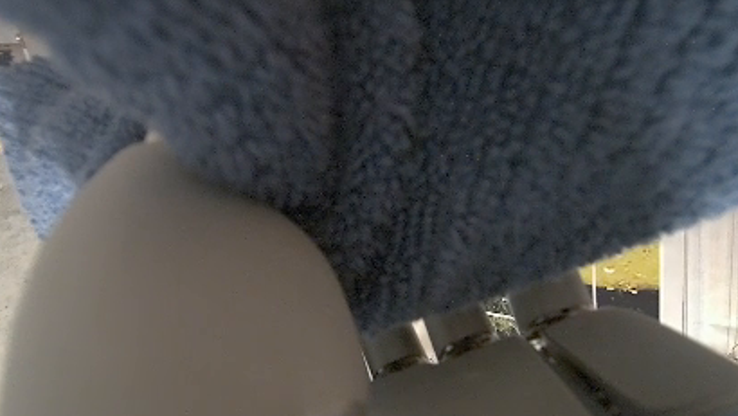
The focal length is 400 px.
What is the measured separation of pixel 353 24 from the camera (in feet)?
0.21

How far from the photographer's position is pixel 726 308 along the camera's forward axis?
1.614 ft

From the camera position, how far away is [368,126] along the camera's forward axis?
68 mm

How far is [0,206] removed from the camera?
0.61 m

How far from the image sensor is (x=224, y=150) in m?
0.06
